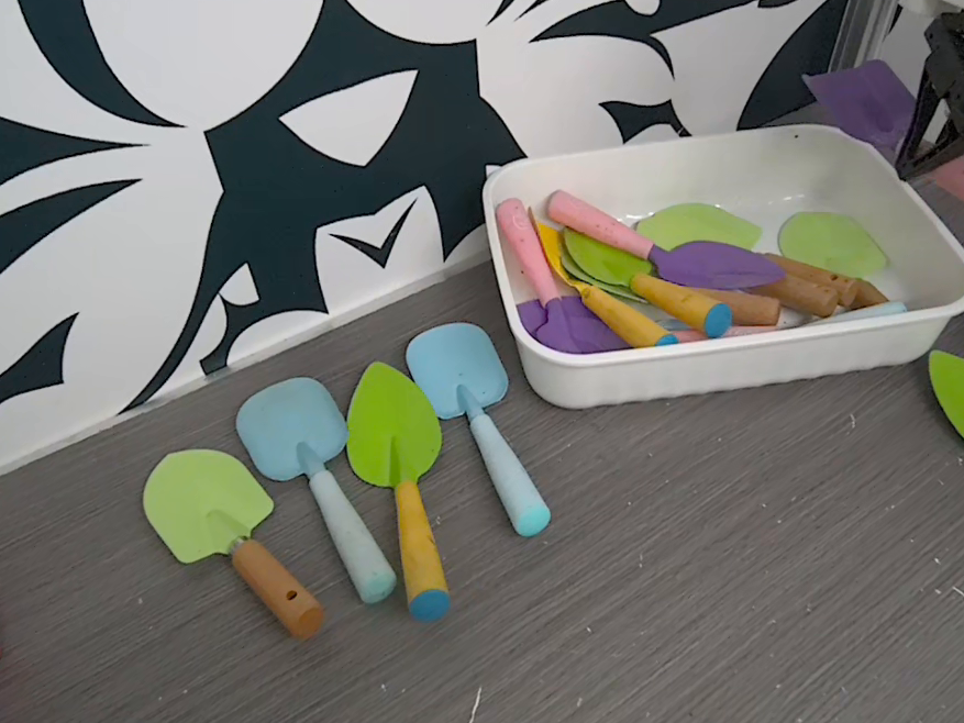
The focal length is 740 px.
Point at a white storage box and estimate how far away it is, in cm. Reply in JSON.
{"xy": [791, 169], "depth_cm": 69.2}
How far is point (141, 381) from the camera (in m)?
0.61
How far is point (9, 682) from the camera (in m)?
0.46
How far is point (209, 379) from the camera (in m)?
0.65
